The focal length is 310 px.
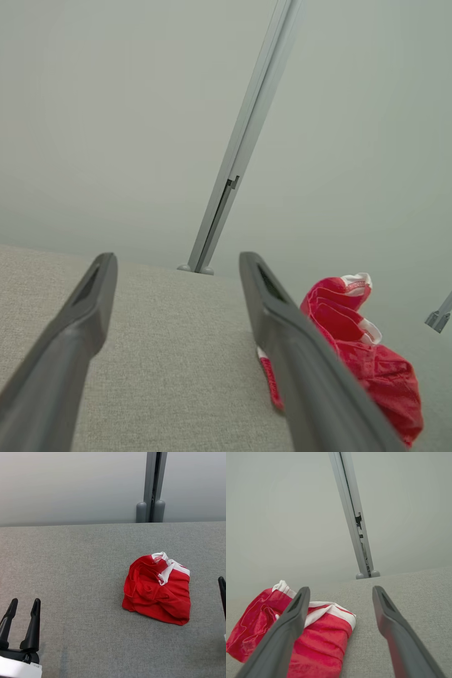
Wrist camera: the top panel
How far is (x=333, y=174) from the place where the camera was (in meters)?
0.874

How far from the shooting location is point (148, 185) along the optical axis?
697 mm

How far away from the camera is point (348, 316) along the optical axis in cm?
30.9

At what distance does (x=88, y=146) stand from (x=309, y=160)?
542 millimetres

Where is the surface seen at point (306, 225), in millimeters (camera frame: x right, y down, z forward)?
(221, 0, 908)

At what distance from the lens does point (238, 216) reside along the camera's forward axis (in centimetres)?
82.7

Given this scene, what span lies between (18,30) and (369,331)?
70.2 centimetres

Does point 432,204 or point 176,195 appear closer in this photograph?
point 176,195

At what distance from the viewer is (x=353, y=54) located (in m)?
0.765

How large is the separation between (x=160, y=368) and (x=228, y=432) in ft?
0.255

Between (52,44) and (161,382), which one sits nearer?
(161,382)

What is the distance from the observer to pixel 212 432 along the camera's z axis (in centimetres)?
23.3

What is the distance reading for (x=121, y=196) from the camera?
2.238 feet

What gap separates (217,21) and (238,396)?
2.190 ft

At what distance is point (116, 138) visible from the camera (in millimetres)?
635

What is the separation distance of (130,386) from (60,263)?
0.729 ft

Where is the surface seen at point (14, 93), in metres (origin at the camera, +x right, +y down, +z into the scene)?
(-0.397, -0.252, 0.535)

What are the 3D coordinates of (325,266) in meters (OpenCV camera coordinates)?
(0.300, 0.123, 0.986)

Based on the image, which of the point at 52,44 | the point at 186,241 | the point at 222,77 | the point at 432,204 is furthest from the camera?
the point at 432,204

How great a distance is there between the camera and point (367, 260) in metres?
1.031

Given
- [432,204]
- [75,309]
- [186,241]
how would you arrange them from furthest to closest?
[432,204] → [186,241] → [75,309]

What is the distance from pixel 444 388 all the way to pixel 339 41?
0.710 meters

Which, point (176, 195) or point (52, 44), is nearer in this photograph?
point (52, 44)
